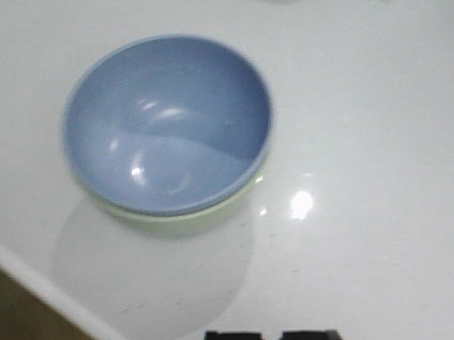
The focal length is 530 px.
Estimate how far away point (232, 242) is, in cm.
37.8
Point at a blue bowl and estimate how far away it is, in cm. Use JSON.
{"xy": [166, 124], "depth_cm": 39.6}
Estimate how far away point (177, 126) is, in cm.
39.6
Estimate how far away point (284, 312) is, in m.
0.352
